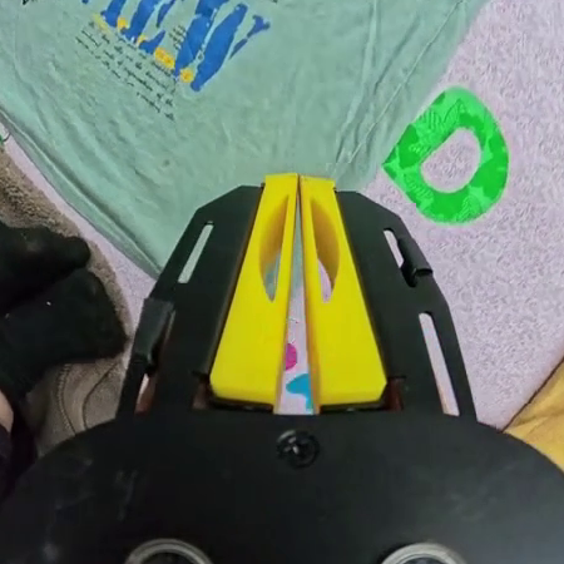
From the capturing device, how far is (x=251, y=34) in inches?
12.56

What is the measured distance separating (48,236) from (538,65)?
671 millimetres

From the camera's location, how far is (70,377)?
610 mm

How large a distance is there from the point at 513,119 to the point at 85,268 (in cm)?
59.7

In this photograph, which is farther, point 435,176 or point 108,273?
point 108,273

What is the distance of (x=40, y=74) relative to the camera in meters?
0.397

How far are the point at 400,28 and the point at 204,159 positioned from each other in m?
0.268

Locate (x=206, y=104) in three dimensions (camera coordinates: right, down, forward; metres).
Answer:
(-0.090, -0.199, 0.365)

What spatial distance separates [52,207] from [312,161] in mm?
412

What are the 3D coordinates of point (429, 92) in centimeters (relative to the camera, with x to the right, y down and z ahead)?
(15.5, -18.7, 30.8)

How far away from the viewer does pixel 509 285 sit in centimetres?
38.5

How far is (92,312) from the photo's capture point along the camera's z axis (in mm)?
490

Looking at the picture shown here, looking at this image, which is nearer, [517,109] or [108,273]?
[517,109]

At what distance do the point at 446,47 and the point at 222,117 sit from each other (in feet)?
0.860

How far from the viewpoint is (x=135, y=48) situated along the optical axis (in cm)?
35.1

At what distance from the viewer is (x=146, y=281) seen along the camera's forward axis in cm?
50.0

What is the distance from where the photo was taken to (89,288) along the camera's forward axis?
1.575 feet

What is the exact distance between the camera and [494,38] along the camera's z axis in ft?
0.886

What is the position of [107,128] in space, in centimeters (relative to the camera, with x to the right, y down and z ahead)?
(-23.7, -19.1, 40.8)

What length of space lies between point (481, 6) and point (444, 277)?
1.013 ft
